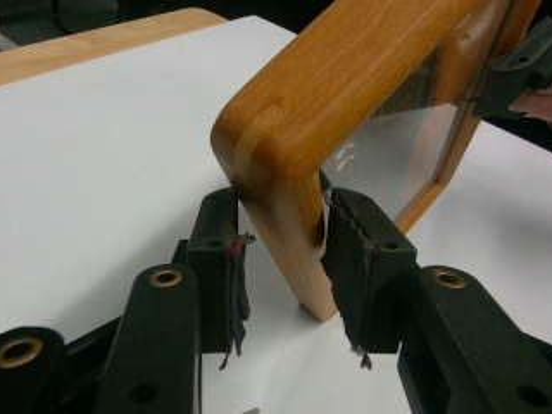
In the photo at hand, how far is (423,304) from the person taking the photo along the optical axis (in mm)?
65

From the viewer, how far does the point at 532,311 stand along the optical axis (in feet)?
0.894

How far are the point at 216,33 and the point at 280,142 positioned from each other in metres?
0.463

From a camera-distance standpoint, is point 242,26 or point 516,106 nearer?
point 516,106

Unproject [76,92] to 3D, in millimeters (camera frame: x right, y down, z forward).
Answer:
(-173, -100, 313)

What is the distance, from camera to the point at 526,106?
231 millimetres

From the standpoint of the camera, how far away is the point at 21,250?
0.196m

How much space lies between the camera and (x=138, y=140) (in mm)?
288

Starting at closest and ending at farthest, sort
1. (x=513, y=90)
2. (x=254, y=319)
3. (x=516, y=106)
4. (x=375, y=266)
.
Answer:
(x=375, y=266) < (x=513, y=90) < (x=254, y=319) < (x=516, y=106)

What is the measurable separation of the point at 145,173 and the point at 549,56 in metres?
0.232

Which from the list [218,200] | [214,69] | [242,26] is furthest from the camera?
[242,26]

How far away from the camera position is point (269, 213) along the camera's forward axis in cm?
9.3

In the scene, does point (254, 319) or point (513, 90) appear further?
point (254, 319)

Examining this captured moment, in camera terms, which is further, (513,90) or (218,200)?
(513,90)

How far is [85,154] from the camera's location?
0.262 m

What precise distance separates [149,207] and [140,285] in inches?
7.35

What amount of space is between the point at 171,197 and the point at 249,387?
134 mm

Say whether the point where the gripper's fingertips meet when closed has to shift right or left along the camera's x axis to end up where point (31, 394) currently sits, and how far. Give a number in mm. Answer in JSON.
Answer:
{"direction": "left", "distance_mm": 34}

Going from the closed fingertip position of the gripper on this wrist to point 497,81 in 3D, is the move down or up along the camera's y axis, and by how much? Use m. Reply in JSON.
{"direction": "up", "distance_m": 0.055}

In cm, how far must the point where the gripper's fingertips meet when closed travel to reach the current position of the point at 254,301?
11.3

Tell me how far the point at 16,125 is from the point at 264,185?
26.9cm

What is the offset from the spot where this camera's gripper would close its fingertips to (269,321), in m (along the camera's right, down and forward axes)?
(-0.005, 0.057, 0.095)

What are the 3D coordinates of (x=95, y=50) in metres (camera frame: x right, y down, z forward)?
(-0.200, -0.173, 0.400)

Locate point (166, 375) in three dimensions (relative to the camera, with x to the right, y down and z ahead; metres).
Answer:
(-0.015, 0.022, 0.049)

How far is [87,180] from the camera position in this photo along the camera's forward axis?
24.5 cm

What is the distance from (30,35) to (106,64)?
1502 millimetres

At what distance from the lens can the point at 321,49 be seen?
8.4cm
